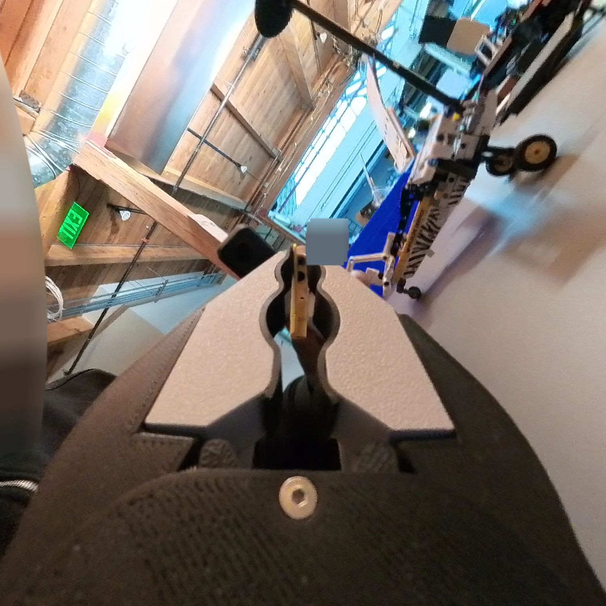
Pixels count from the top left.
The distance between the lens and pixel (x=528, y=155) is 265 mm.
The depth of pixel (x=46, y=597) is 43 mm.
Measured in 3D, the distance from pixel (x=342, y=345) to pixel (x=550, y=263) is 162 mm.
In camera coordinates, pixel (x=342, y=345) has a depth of 84 mm.
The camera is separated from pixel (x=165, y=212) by 2203 mm.
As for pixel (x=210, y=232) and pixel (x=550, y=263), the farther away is pixel (x=210, y=232).
